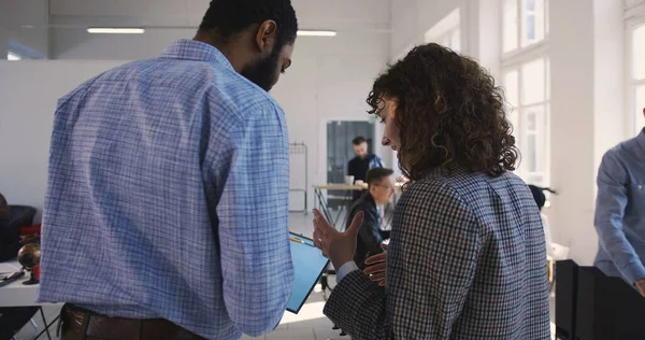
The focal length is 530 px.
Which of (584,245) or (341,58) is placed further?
(341,58)

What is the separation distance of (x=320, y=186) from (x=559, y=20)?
200 inches

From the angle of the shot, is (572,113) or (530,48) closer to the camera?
(572,113)

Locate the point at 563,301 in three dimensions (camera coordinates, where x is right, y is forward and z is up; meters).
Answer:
(1.43, 3.11, -0.78)

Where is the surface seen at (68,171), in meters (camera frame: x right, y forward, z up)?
(-0.48, 0.99, 0.00)

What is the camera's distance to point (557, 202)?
5363 millimetres

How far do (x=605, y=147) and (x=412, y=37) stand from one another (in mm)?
6669

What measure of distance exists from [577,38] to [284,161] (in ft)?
15.7

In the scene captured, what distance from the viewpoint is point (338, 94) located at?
12.7 m

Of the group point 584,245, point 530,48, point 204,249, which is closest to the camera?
point 204,249

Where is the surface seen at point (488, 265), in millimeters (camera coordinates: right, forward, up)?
(308, 974, -176)

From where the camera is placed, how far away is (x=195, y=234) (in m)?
0.90

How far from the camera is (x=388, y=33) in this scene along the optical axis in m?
12.9

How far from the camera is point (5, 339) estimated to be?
2947 mm

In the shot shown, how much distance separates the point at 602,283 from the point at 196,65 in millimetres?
2553

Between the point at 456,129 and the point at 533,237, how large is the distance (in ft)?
0.92

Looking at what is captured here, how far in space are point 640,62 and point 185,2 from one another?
1036cm

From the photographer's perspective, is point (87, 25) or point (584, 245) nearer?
point (584, 245)

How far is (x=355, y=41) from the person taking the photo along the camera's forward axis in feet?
42.0

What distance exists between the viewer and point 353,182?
9156 millimetres

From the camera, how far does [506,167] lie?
3.62 ft

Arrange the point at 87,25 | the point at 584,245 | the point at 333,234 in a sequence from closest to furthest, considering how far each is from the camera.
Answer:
the point at 333,234 < the point at 584,245 < the point at 87,25

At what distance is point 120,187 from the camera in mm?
929
